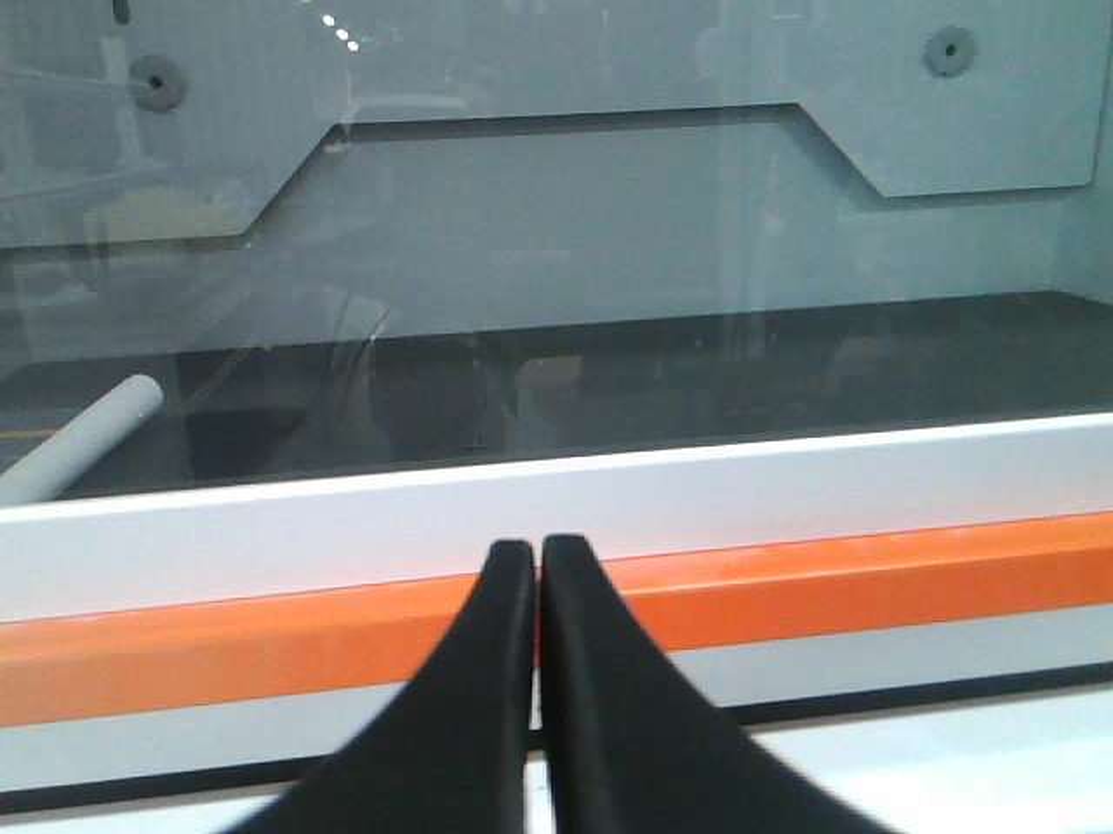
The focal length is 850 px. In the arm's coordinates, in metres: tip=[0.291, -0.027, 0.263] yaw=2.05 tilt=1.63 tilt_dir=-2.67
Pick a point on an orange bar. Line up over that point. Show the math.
Orange bar: pixel (211, 652)
Spot straight below the gripper: (551, 770)
Gap right in the picture: about -0.102 m
Gap up in the picture: about 0.114 m
Picture right, in the arm's axes = (cos(yaw), sin(yaw)) = (cos(2.05), sin(2.05)) = (-0.461, 0.887)
Picture up, in the arm's axes = (-sin(yaw), cos(yaw)) = (-0.887, -0.461)
Move = gap right * picture right + gap up * picture up = -0.102 * (-0.461, 0.887) + 0.114 * (-0.887, -0.461) = (-0.054, -0.143) m
Target = tip + move = (0.291, -0.027) + (-0.054, -0.143) = (0.237, -0.170) m
Length of the move = sqrt((-0.054)^2 + (-0.143)^2) = 0.153 m
Lined up already (within 0.02 m)? 0.153 >= 0.02, so no
